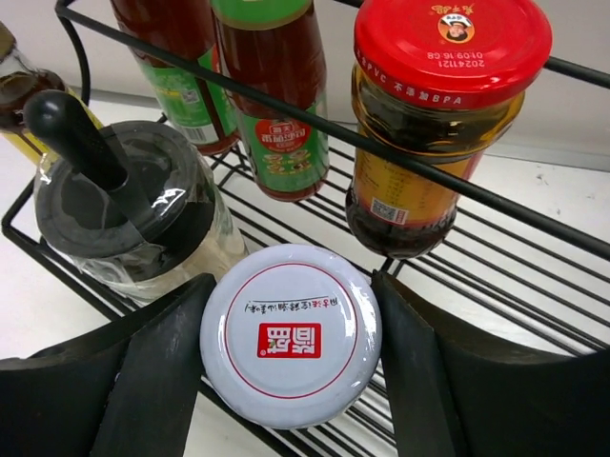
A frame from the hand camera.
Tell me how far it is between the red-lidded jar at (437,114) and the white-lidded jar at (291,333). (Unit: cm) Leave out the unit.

8.8

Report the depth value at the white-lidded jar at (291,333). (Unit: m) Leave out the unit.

0.122

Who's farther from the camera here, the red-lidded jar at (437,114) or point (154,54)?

point (154,54)

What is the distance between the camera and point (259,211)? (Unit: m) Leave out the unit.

0.417

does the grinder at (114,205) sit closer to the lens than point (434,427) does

Nope

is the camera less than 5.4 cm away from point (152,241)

Nope

